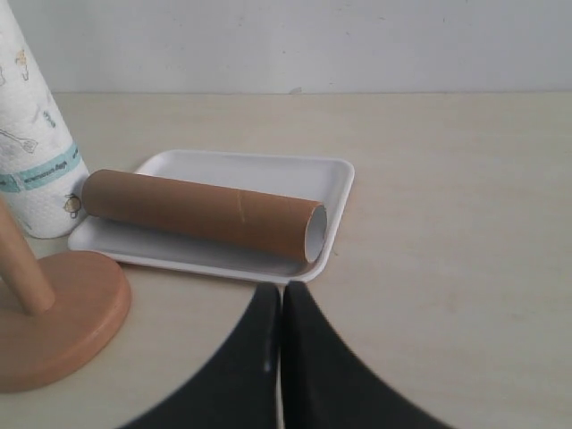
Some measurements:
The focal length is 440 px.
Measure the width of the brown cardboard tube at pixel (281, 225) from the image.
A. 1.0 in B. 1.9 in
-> B.
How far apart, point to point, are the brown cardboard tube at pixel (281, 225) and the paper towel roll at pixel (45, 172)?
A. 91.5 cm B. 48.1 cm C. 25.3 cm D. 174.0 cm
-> C.
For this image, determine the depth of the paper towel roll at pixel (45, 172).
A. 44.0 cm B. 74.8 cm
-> A.
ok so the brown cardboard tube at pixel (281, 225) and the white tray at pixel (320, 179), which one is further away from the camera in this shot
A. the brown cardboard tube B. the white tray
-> B.
